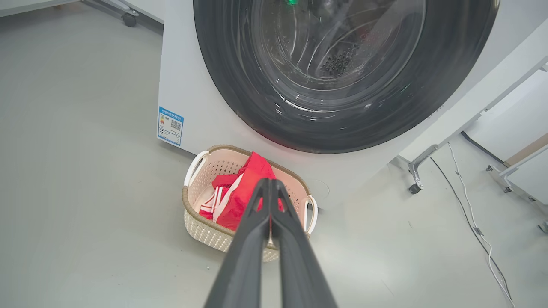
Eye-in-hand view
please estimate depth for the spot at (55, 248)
35.3 centimeters.
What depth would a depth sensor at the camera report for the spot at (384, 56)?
38.2 centimeters.
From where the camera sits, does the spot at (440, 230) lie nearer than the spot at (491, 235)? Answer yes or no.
Yes.
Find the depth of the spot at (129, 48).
84.2 centimeters.
